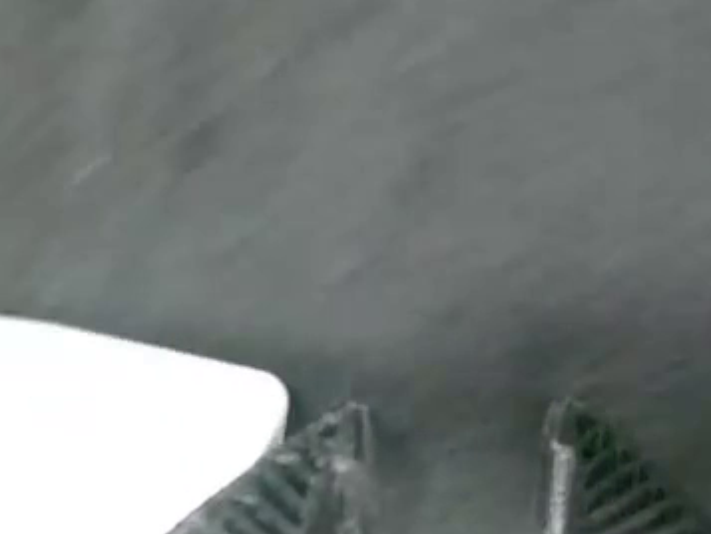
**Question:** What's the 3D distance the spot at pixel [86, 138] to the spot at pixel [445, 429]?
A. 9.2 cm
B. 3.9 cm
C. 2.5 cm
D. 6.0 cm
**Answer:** D

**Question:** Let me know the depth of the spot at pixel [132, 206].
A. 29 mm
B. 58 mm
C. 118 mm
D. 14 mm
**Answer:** C

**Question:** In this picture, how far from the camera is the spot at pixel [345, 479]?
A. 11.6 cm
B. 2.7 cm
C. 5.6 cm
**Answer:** A

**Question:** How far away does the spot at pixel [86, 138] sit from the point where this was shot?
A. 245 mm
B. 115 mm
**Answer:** B

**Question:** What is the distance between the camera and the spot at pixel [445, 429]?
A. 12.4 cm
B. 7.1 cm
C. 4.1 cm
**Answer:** A

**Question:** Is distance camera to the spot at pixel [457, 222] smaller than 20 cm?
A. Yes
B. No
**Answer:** A

